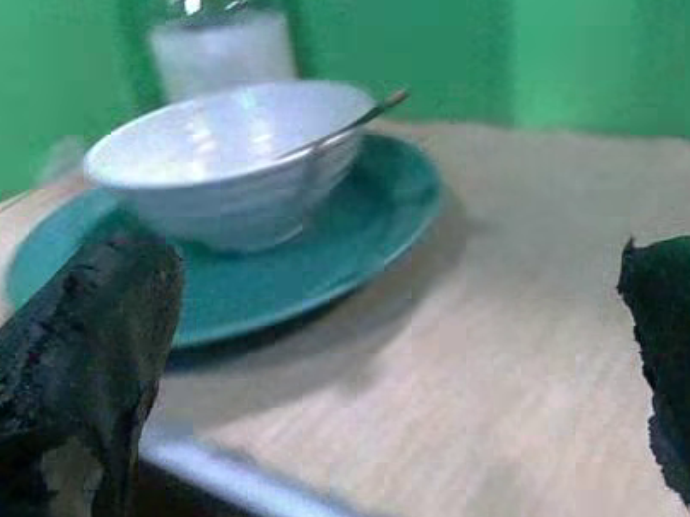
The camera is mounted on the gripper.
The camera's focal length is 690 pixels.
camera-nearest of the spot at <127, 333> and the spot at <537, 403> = spot at <127, 333>
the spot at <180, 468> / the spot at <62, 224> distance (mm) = 190
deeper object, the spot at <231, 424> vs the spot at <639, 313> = spot at <231, 424>
